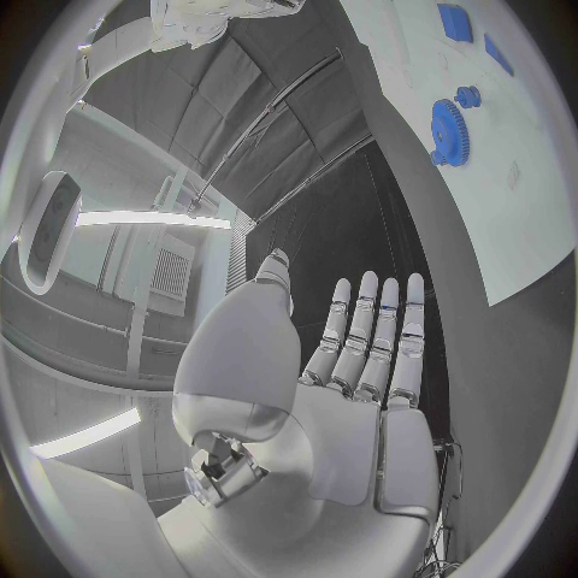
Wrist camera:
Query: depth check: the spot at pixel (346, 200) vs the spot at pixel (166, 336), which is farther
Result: The farther one is the spot at pixel (166, 336).
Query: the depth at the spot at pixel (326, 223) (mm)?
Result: Looks like 899 mm.
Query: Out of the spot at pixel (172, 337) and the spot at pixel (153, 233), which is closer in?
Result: The spot at pixel (153, 233) is nearer the lens.
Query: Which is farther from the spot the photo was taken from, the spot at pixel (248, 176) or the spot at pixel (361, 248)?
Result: It would be the spot at pixel (248, 176).
